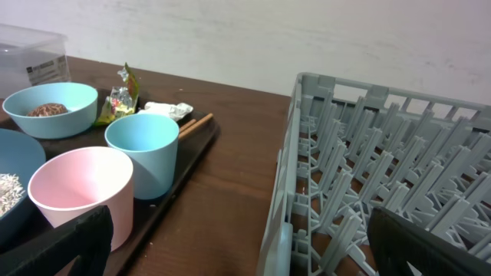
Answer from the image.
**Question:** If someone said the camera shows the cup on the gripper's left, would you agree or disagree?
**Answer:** Agree

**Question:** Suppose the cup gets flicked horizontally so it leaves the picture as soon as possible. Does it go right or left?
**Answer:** Left

